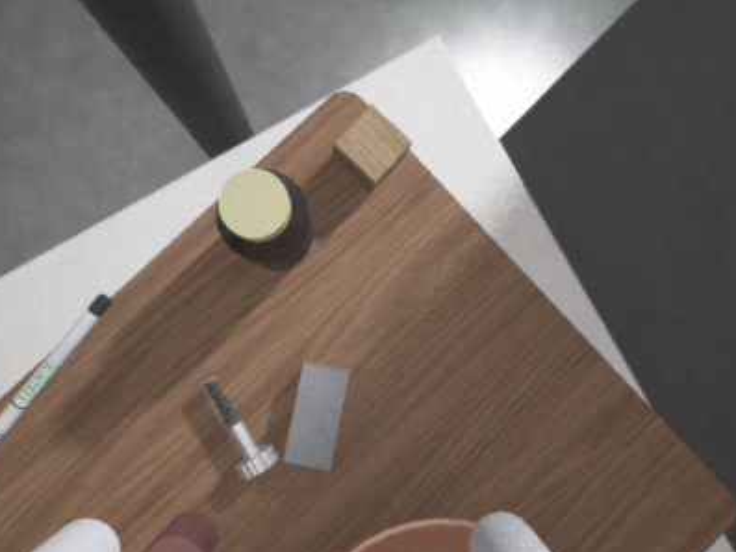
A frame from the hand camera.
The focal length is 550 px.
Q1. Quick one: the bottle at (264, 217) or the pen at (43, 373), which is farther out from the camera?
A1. the pen

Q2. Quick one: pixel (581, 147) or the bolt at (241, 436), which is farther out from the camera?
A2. pixel (581, 147)

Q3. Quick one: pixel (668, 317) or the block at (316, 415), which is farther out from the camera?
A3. pixel (668, 317)

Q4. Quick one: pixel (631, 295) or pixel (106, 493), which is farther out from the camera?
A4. pixel (631, 295)

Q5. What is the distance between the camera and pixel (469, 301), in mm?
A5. ~341 millimetres

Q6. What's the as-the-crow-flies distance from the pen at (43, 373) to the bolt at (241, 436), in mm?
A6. ~121 millimetres

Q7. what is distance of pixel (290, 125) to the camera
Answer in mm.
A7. ~339 millimetres

